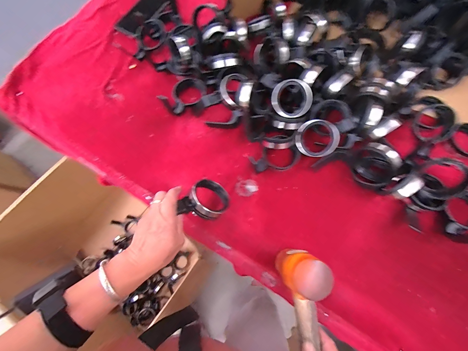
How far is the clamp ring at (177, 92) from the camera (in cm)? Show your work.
Edge pixels: (166, 108), (203, 82)
Actual size ≈ 10.1 cm
Apparent size = √((203 - 166)² + (108 - 82)²) = 45 px
Focal length ≈ 210 px
Depth = focal length × actual size / apparent size = 210 × 10.1 / 45 = 47.1 cm
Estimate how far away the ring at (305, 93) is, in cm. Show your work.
Edge pixels: (270, 98), (312, 98)
Actual size ≈ 8.1 cm
Apparent size = 312 - 270 = 42 px
Depth = focal length × actual size / apparent size = 210 × 8.1 / 42 = 40.5 cm
